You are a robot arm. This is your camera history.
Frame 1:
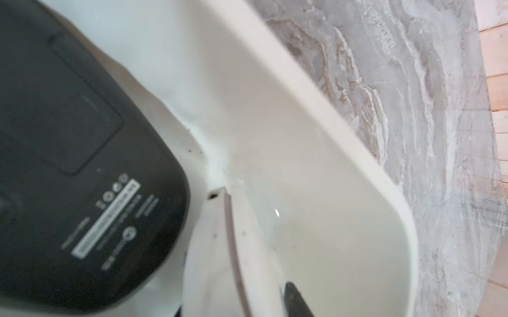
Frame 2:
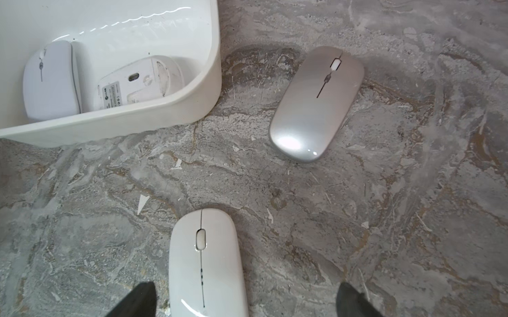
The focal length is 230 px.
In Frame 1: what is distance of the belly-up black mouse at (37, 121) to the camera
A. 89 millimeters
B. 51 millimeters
B.
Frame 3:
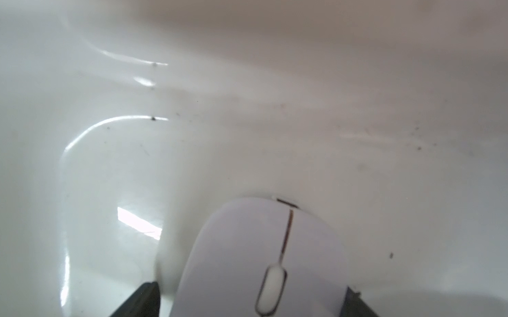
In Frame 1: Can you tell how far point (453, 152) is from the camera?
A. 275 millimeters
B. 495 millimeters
A.
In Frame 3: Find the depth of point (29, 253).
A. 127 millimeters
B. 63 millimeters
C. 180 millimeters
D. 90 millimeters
D.
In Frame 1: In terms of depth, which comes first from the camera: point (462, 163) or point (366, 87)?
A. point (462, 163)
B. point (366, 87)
B.
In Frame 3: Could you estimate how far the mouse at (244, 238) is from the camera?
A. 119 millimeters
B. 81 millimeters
B.
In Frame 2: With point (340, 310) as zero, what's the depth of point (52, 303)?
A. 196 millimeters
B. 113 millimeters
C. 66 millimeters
B.
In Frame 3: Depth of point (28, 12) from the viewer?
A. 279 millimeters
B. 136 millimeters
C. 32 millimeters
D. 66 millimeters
D.
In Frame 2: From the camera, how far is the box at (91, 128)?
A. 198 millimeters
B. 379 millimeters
A.
